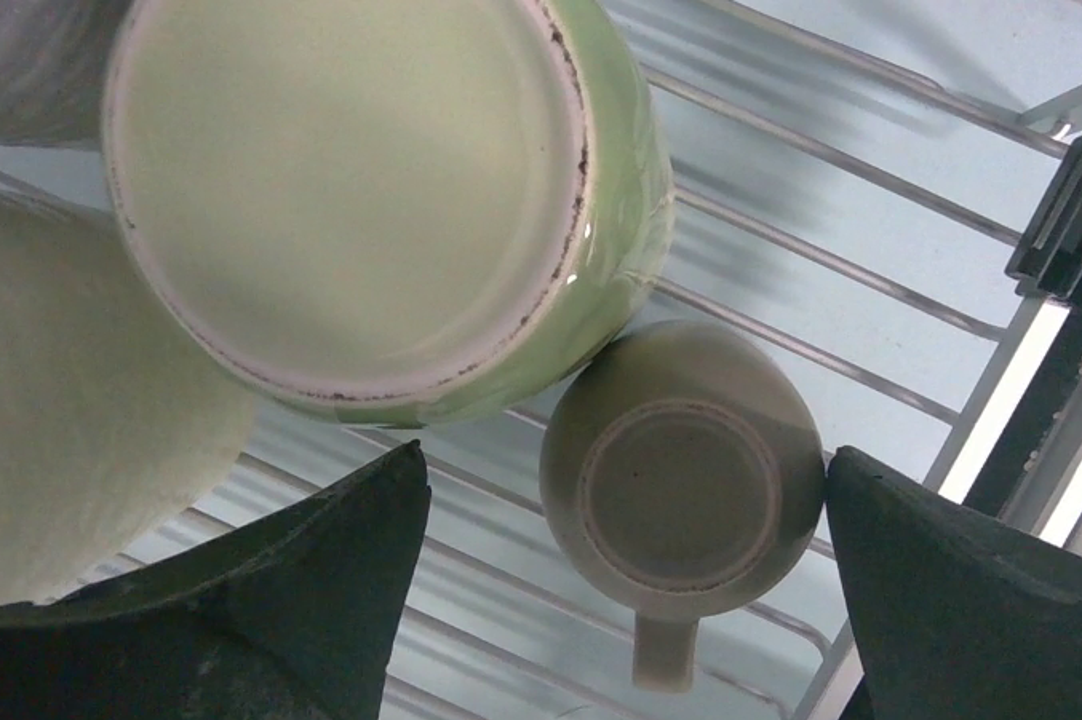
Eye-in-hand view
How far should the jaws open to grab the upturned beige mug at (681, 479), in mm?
approximately 55 mm
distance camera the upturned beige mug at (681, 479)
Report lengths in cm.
approximately 12.7 cm
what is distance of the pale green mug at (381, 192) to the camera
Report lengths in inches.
approximately 3.7 in
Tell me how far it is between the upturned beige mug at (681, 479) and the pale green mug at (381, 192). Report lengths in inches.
approximately 2.8 in
